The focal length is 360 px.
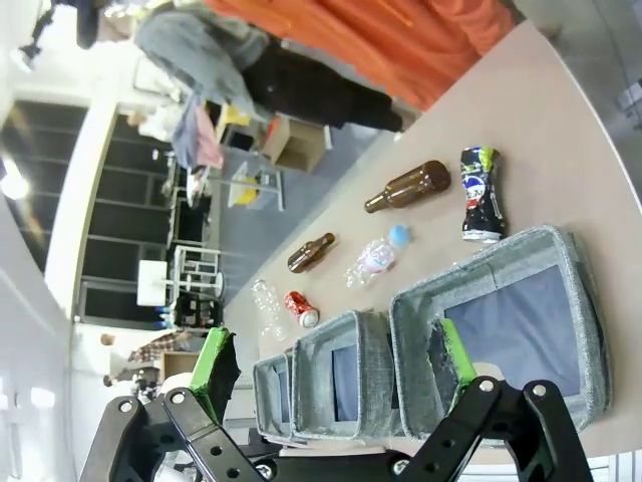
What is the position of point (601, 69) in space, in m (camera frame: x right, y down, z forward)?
(1.117, -0.712, 1.021)

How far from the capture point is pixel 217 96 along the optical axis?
1.310m

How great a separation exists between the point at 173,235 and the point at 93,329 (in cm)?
182.0

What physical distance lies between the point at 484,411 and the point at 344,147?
259.2 cm

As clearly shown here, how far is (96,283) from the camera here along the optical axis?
4681 mm

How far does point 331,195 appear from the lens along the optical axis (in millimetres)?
2655

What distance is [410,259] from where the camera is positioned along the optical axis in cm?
63.5

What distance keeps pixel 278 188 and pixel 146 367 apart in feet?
8.165

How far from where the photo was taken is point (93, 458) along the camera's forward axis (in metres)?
0.068

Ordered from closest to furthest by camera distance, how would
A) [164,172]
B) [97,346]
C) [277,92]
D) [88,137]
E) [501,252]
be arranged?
[501,252]
[277,92]
[97,346]
[88,137]
[164,172]

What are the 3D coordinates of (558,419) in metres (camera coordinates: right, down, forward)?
(0.063, 0.046, 0.076)

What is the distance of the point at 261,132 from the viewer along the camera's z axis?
3392 mm

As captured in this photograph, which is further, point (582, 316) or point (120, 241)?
point (120, 241)

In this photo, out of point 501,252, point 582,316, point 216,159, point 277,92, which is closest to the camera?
point 582,316

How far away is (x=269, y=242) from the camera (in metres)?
3.627

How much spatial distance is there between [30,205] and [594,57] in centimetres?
631.5

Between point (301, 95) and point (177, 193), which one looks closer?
point (301, 95)

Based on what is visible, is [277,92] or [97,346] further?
[97,346]

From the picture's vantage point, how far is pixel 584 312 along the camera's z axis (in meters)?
0.296

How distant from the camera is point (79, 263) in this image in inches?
179.26

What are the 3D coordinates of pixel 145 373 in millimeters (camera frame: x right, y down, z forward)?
(-1976, 1402, 3632)

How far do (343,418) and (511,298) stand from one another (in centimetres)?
46.8

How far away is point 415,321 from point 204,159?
2.389m
